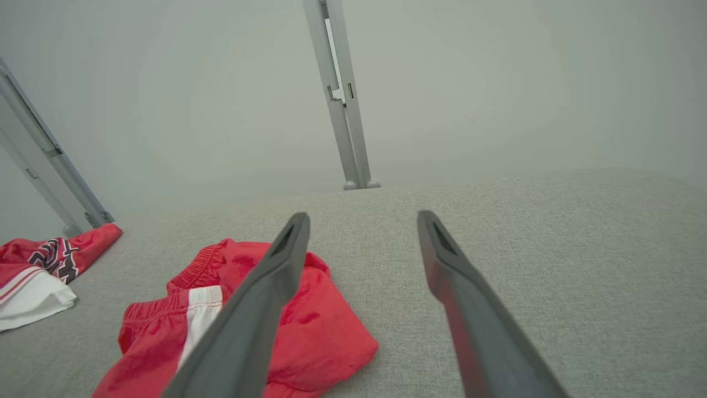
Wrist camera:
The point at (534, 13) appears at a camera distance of 514 millimetres.
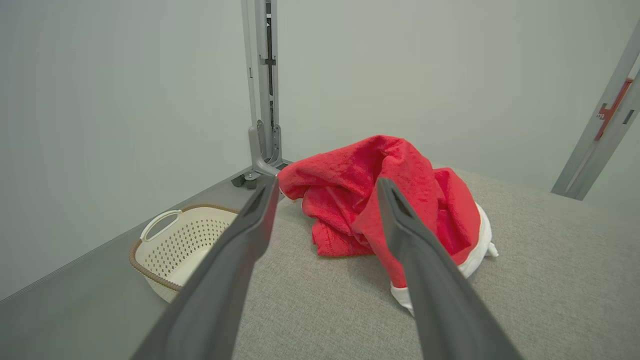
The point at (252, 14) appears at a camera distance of 780 millimetres.
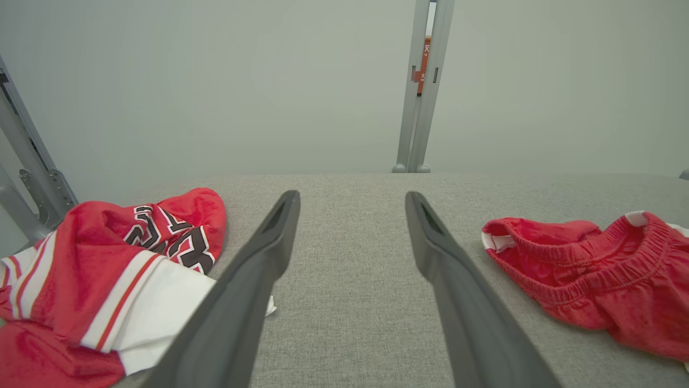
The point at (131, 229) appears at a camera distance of 231 millimetres.
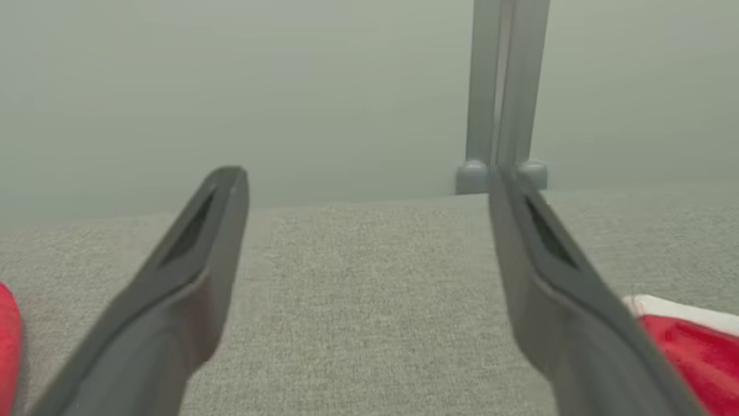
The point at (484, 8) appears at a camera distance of 623 millimetres.
